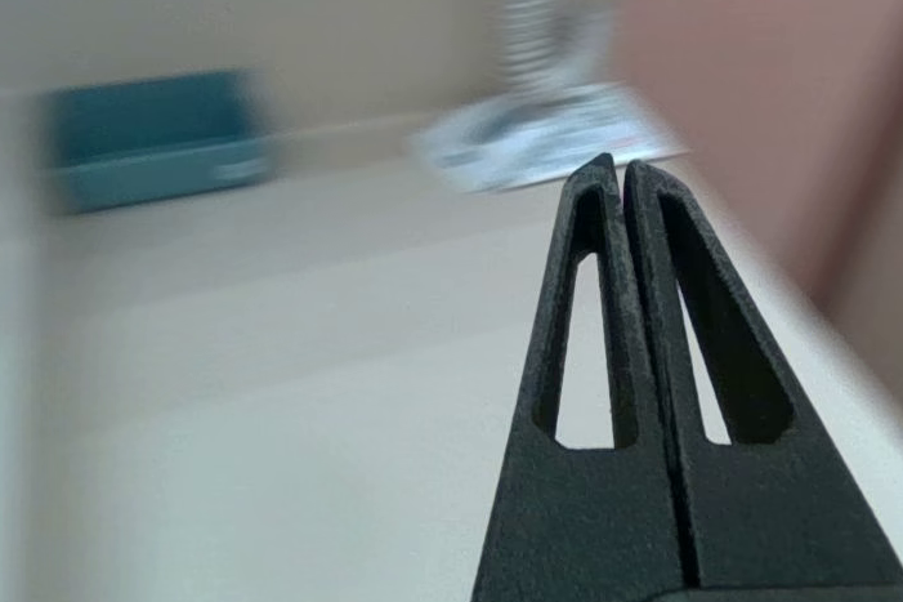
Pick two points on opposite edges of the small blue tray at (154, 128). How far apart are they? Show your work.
Real size ≈ 7.3 cm
Opposite edges: (147, 80), (166, 200)
Size in the image = √((166 − 147)² + (200 − 80)²) = 121 px
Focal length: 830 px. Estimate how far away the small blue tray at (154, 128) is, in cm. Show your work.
Distance from the camera = focal length × real size ÷ size in the image = 830 × 7.3 ÷ 121 = 50.1 cm
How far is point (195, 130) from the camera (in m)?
0.522
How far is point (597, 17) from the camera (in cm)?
59.0
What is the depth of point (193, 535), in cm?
35.2
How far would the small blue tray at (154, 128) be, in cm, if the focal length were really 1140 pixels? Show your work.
Distance from the camera = focal length × real size ÷ size in the image = 1140 × 7.3 ÷ 121 = 68.8 cm
